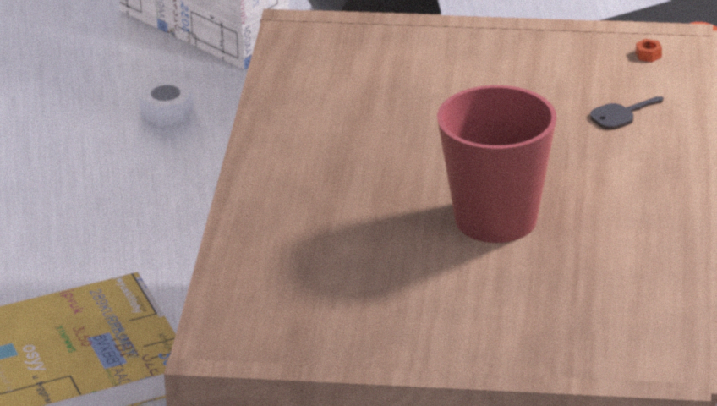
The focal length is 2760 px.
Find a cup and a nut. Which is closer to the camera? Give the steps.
Cup: at (496, 159), depth ≈ 165.4 cm
Nut: at (648, 50), depth ≈ 187.1 cm
Depths: 165.4 < 187.1
Closer to the camera: cup
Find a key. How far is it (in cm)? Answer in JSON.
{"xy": [619, 113], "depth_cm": 181.4}
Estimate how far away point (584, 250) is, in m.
1.691
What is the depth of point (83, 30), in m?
2.404
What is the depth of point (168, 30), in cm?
239.2
